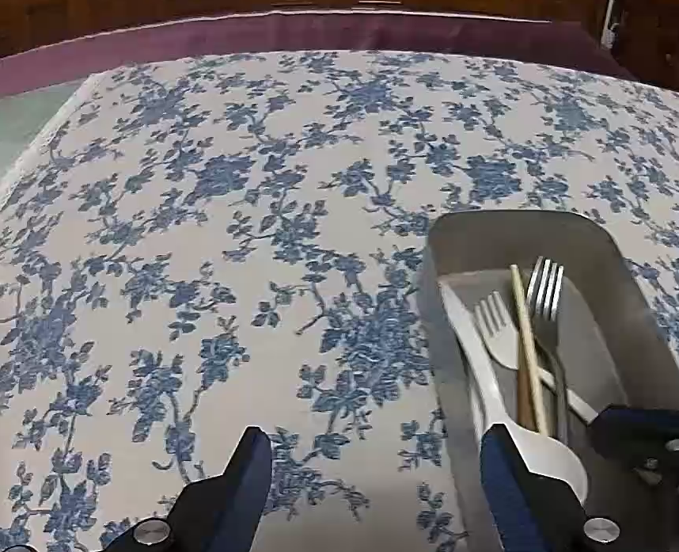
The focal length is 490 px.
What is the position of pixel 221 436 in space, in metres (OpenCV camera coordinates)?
(-0.064, 0.084, 0.245)

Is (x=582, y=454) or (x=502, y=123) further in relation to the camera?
(x=502, y=123)

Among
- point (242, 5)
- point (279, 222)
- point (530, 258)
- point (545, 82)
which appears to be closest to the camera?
point (530, 258)

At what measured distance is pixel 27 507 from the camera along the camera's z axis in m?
0.210

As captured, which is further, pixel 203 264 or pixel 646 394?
pixel 203 264

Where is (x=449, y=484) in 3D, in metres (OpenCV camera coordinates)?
(0.055, 0.105, 0.225)

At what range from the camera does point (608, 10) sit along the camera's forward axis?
0.984m

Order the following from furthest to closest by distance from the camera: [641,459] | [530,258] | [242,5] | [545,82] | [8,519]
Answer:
[242,5] → [545,82] → [530,258] → [8,519] → [641,459]

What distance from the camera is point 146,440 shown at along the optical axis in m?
0.242

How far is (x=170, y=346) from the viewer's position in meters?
0.284

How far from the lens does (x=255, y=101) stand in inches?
19.37

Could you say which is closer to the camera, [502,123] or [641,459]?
[641,459]

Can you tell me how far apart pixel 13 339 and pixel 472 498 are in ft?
1.033

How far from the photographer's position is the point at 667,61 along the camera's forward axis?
756 mm

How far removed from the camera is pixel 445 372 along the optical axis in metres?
0.259

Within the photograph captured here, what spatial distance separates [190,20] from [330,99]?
0.813 metres

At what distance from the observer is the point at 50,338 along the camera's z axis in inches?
11.37

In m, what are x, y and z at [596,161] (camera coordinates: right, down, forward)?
(0.251, -0.118, 0.425)

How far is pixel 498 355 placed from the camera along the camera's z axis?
269 mm

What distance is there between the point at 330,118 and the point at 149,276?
24.2 centimetres

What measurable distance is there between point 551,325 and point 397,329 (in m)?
0.098

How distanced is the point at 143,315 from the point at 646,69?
105.7 centimetres

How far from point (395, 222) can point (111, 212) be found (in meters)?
0.233
